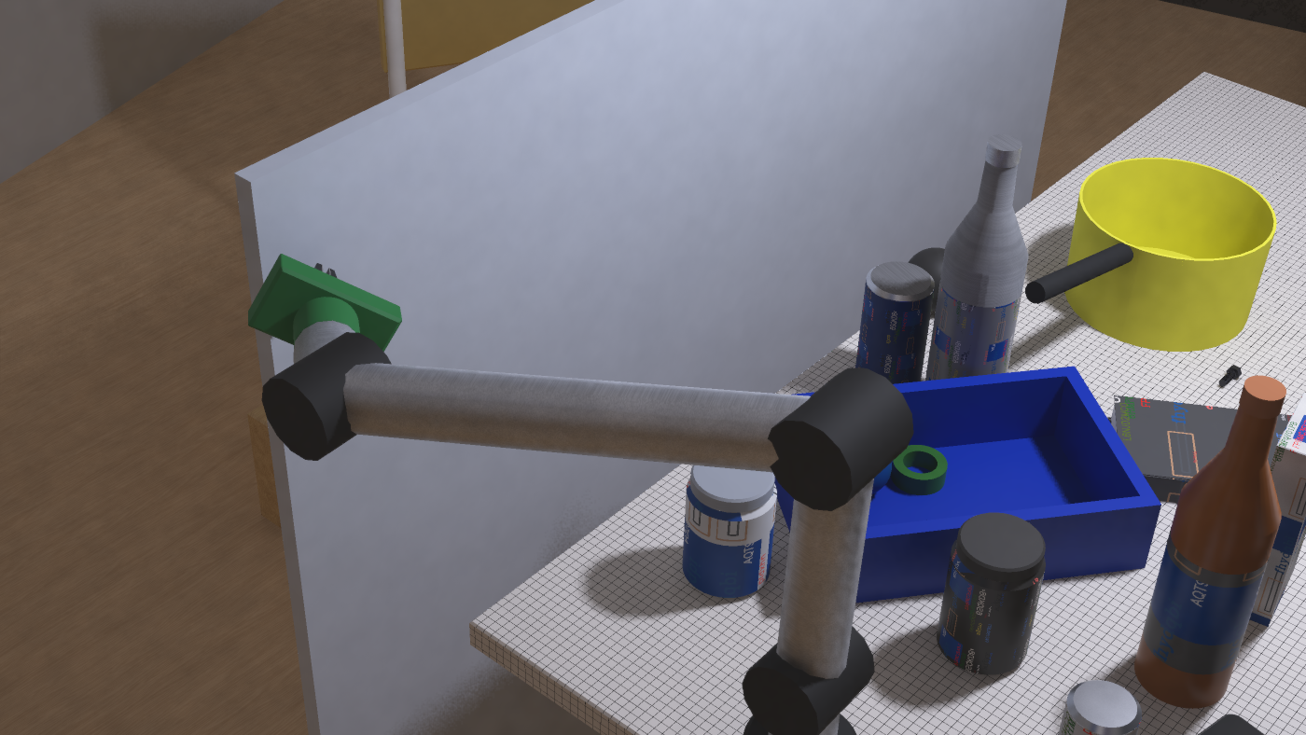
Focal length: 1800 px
line length the bolt seen at [1230, 375] to the spot at [1283, 538] - 1 foot
camera-to-bolt seen at [1230, 375] distance - 6 feet
farther of the spot at [831, 662] and the spot at [714, 574] - the spot at [714, 574]
the can seen at [896, 321] z-depth - 6 feet
measured depth of the bottle seen at [1215, 561] - 4 feet
the spot at [1283, 538] observed depth - 5 feet
the spot at [290, 458] vs the spot at [859, 26] farther - the spot at [859, 26]
